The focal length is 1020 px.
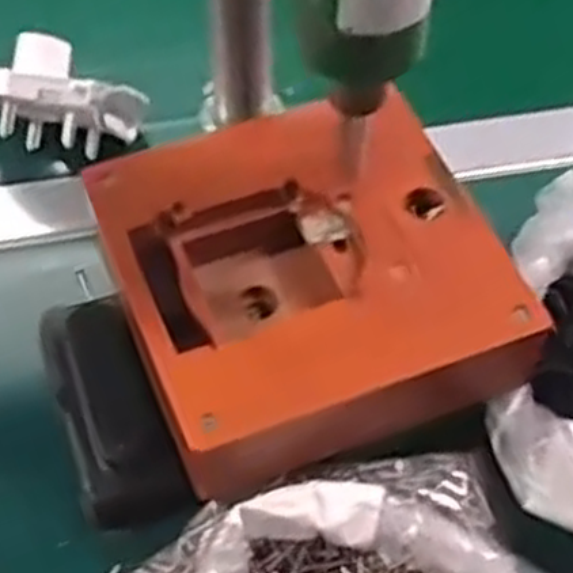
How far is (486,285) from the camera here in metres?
0.41

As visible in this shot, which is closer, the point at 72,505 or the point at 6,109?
the point at 72,505

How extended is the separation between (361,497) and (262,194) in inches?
5.36

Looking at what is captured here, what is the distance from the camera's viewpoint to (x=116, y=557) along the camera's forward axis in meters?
0.42

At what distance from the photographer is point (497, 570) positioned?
38.9 centimetres

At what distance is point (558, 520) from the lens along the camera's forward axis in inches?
15.78

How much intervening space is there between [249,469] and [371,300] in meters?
0.09

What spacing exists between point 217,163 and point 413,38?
0.453 feet

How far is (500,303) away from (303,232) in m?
0.09

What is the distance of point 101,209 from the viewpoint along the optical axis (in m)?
0.44

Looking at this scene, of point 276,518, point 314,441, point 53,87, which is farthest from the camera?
point 53,87

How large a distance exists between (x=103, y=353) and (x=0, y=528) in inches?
3.42

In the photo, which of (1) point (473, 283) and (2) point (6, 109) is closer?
(1) point (473, 283)

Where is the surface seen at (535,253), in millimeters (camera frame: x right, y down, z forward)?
(114, -15, 471)

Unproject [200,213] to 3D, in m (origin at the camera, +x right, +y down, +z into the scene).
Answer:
(-0.037, -0.031, 0.442)

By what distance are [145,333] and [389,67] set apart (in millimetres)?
139

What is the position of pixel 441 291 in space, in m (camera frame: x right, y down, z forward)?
(0.062, 0.002, 0.408)

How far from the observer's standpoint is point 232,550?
1.221ft

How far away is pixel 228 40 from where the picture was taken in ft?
1.48

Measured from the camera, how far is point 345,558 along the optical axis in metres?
0.41

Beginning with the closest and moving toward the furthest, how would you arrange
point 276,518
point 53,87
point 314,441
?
point 276,518 → point 314,441 → point 53,87

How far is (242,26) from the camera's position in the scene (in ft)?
1.46

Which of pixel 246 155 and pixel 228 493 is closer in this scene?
pixel 228 493
